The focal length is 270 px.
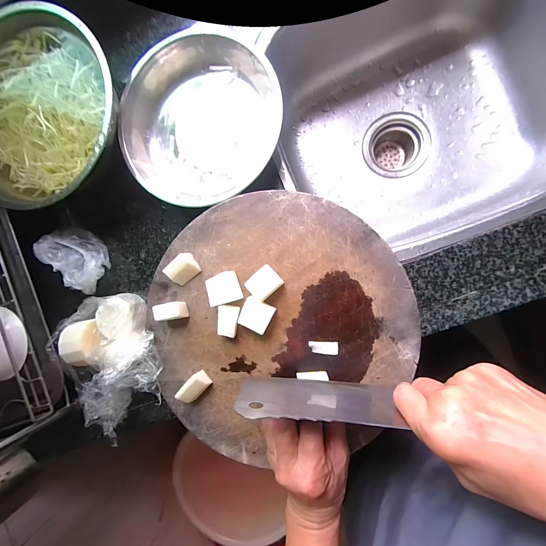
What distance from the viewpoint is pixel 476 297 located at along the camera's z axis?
31.4 cm

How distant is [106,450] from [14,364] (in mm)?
461

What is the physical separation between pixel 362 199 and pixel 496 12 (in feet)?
0.986

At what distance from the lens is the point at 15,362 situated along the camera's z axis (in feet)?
1.124

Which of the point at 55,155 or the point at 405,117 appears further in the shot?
the point at 405,117

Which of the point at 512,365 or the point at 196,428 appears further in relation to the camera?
the point at 512,365

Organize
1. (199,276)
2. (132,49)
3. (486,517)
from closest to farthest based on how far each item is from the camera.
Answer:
(486,517) < (199,276) < (132,49)

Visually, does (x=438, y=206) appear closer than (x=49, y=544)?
Yes

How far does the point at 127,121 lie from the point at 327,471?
445mm

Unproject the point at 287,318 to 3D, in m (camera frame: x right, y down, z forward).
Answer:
(0.017, 0.052, 0.308)

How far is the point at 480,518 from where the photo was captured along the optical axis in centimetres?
21.7

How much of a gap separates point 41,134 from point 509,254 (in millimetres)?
584

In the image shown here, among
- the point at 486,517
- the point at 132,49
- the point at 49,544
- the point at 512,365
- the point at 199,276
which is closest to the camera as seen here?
the point at 486,517

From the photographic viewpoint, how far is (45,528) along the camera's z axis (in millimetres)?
518

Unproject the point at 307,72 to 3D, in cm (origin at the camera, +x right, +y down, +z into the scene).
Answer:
(5.7, -33.1, 45.1)

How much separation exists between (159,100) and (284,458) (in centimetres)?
43.3

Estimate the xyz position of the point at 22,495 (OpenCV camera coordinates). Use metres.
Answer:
(-0.277, 0.246, 0.302)

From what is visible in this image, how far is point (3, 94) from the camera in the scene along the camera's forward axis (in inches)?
13.86

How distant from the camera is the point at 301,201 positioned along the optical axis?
301mm

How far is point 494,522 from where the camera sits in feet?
0.693

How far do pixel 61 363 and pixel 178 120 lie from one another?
36.3 centimetres

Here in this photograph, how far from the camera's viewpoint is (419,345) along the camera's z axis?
28.3cm

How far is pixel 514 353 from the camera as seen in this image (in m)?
1.105
